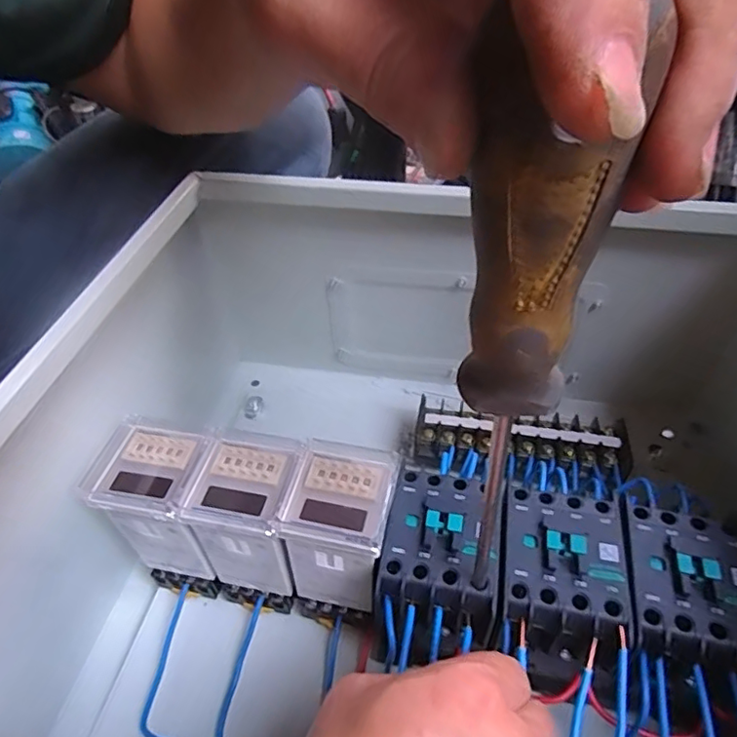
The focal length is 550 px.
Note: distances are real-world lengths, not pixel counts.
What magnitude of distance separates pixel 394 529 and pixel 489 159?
0.703 feet

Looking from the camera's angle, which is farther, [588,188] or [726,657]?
[726,657]

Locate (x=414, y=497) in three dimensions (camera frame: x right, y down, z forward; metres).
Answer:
(0.025, 0.069, 0.293)

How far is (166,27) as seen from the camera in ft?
0.869

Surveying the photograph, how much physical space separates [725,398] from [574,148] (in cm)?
40.7

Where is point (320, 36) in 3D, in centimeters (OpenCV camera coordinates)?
(-1.0, -7.1, 11.7)

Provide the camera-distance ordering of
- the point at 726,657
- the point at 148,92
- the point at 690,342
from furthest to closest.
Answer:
the point at 690,342
the point at 148,92
the point at 726,657

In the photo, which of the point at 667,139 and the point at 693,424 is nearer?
the point at 667,139

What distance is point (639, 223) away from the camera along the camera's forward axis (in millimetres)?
333

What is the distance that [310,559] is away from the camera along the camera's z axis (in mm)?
285

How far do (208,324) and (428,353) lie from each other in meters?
0.189

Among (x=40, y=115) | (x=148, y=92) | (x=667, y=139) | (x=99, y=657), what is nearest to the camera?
(x=667, y=139)

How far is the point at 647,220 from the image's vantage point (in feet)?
1.080

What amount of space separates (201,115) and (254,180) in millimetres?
62

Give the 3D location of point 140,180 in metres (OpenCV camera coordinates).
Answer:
(-0.155, -0.128, 0.375)

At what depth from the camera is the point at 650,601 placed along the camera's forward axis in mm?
251

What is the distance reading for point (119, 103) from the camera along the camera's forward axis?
32.9 cm

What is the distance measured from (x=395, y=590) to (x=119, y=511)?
147mm

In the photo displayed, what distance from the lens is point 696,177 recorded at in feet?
0.321

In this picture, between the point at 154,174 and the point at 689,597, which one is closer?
the point at 689,597

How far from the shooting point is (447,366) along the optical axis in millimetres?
476

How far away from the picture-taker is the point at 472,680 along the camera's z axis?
0.186 m

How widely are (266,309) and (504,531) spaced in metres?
0.273
